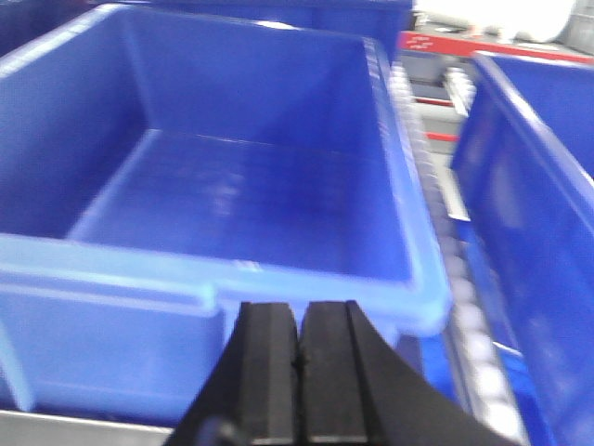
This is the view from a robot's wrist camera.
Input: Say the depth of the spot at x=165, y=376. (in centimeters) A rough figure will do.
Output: 29 centimeters.
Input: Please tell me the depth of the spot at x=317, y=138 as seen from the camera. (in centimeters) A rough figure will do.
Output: 68 centimeters.
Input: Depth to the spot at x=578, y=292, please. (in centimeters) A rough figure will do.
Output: 35 centimeters.
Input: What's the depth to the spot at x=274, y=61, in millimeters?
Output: 628 millimeters.
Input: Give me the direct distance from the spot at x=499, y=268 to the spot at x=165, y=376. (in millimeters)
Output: 366 millimeters.
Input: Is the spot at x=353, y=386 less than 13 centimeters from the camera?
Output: Yes.
